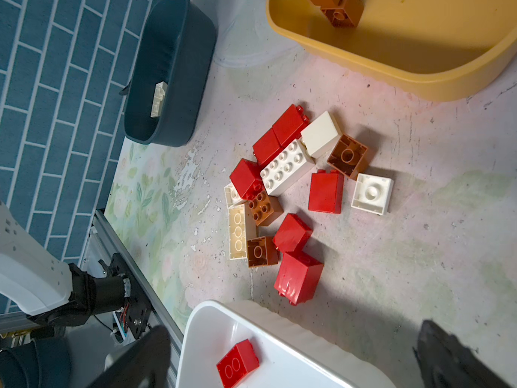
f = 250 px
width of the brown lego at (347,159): 0.037 m
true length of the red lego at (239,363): 0.053 m
